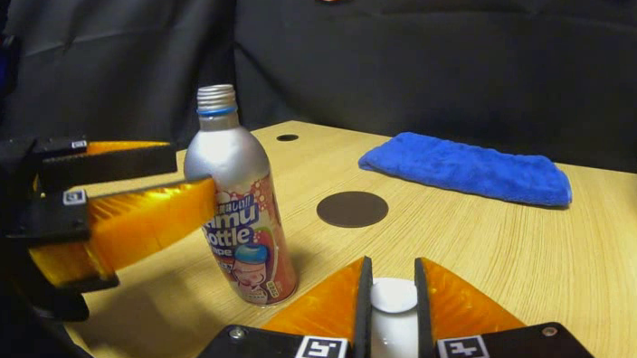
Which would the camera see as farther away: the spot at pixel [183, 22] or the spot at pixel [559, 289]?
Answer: Farther: the spot at pixel [183, 22]
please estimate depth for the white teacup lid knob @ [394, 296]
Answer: Looks like 0.118 m.
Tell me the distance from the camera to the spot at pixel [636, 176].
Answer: Around 0.280 m.
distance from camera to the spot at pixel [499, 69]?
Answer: I'd say 0.400 m.
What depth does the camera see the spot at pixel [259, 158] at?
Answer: Somewhere near 0.192 m.
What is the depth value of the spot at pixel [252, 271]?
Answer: Maybe 0.218 m.
